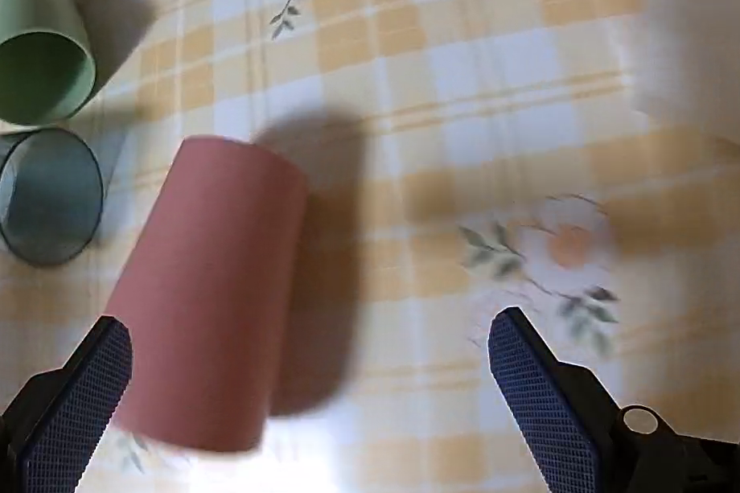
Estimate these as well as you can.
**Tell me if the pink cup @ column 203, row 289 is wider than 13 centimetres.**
No.

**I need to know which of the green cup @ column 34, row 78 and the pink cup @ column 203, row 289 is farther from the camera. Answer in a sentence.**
As for the green cup @ column 34, row 78 and the pink cup @ column 203, row 289, the farther away is the green cup.

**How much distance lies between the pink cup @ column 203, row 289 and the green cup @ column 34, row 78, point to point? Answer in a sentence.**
The segment joining the pink cup @ column 203, row 289 and the green cup @ column 34, row 78 has a length of 21.1 centimetres.

